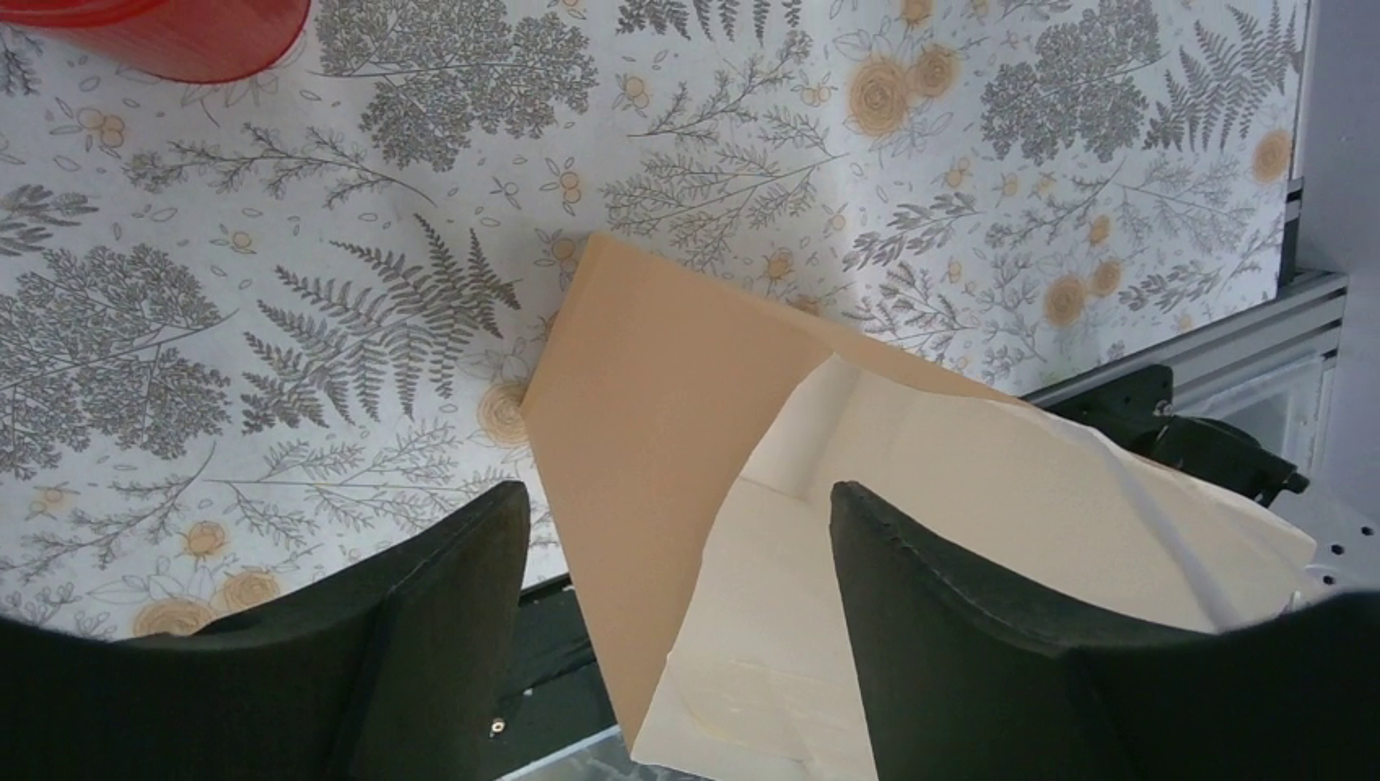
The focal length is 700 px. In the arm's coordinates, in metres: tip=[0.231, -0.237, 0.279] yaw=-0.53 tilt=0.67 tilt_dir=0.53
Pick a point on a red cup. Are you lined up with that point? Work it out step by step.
Red cup: pixel (204, 41)
Spot straight below the gripper: (517, 298)
Offset right in the picture ≈ -0.128 m
Offset up in the picture ≈ 0.121 m
Picture right, in the arm's axes = (cos(yaw), sin(yaw)) = (cos(-0.53), sin(-0.53)) = (0.863, -0.506)
Picture up, in the arm's axes = (-sin(yaw), cos(yaw)) = (0.506, 0.863)
Move = offset right × picture right + offset up × picture up = -0.128 × (0.863, -0.506) + 0.121 × (0.506, 0.863) = (-0.049, 0.169) m
Target = tip + move = (0.231, -0.237) + (-0.049, 0.169) = (0.182, -0.068) m
Length of the move = √((-0.049)² + 0.169²) = 0.176 m
Lined up (within 0.02 m)? 0.176 ≥ 0.02, so no
